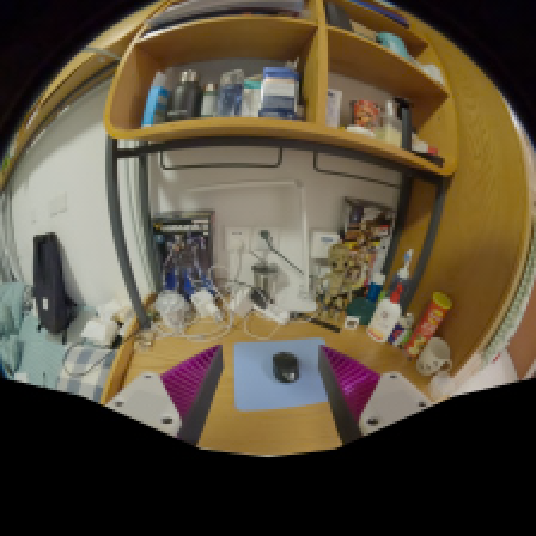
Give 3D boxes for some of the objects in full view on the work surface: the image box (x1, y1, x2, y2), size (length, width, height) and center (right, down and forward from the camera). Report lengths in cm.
- white power strip: [254, 304, 290, 325]; [12.0, 4.4, 4.3]; [1.1, 14.6, 65.2] cm

